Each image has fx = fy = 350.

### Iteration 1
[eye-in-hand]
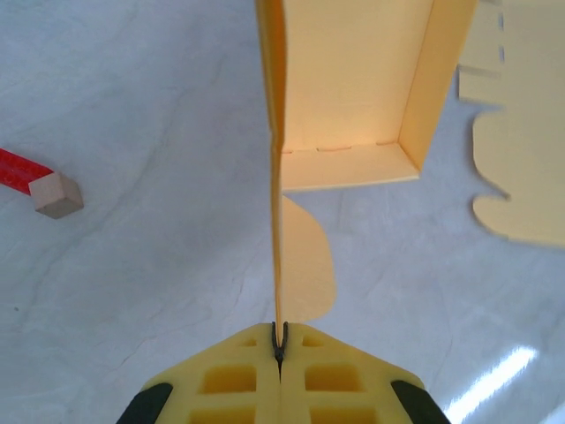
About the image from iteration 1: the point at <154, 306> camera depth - 31.0 centimeters.
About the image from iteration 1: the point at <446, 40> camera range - 19.1 centimeters.

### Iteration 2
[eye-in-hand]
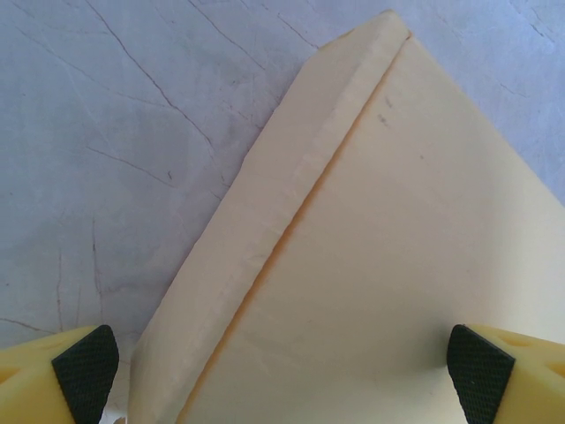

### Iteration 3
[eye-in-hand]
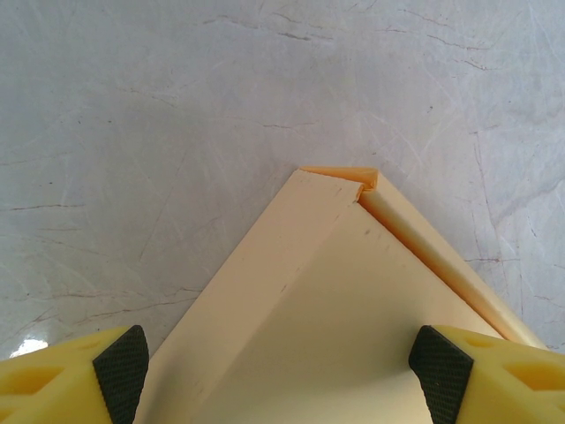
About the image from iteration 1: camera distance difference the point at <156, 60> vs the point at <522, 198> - 7.1 centimeters.
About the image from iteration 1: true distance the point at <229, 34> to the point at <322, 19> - 23.8 centimeters.
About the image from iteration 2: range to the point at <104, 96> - 8.8 centimeters.
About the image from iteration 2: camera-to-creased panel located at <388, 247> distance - 8.0 centimeters.
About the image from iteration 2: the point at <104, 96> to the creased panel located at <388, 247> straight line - 8.0 centimeters.
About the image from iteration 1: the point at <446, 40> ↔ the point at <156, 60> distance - 31.6 centimeters.
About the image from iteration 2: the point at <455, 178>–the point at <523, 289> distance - 4.6 centimeters.
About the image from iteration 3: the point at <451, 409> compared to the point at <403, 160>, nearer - The point at <451, 409>.
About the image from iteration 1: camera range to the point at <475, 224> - 31.8 centimeters.
